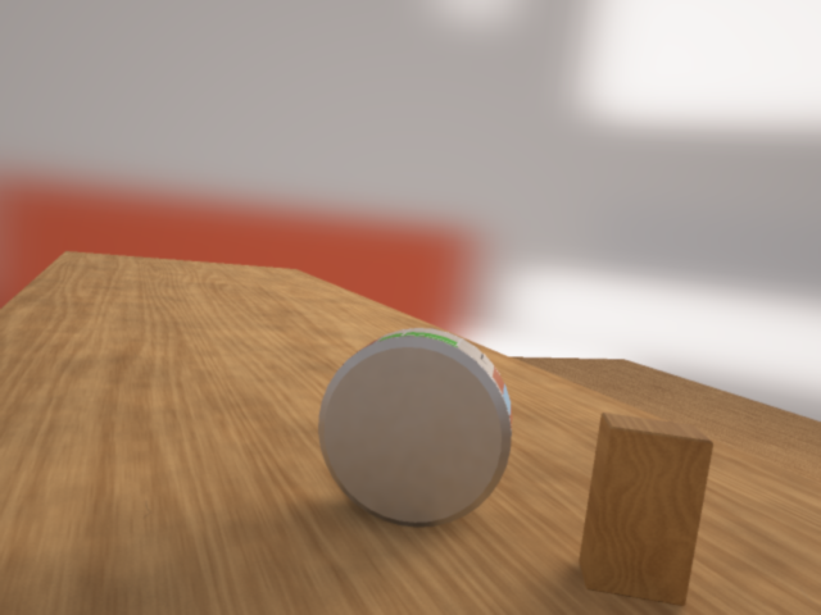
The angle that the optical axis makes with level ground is 7°.
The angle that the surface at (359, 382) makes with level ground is 90°.
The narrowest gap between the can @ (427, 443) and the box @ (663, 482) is 3 cm.
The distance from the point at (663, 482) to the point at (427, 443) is 9 cm.
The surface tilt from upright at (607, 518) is 0°.
